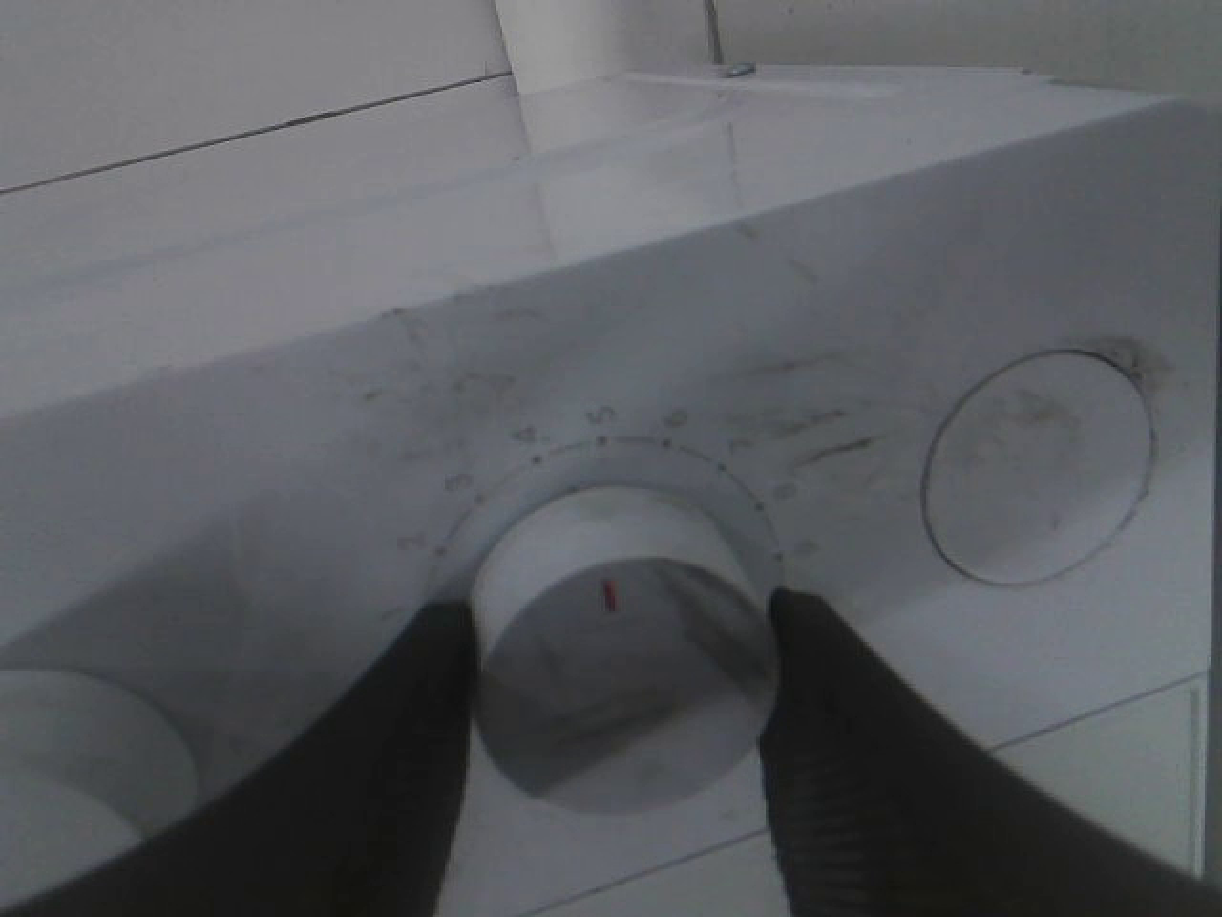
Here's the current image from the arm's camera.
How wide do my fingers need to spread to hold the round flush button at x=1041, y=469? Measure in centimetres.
The true width of the round flush button at x=1041, y=469 is 3.6 cm.

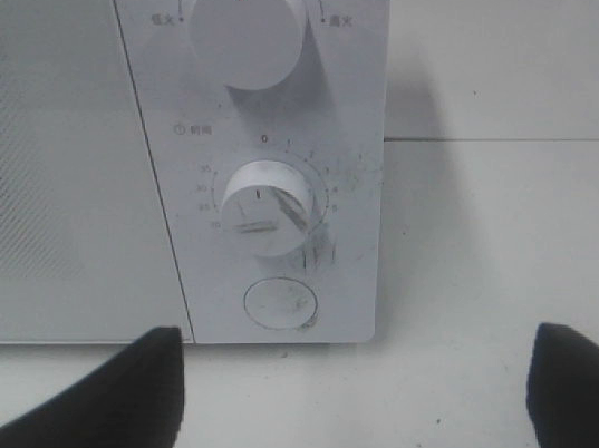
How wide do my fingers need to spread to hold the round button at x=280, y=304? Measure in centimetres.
The true width of the round button at x=280, y=304 is 3.6 cm.

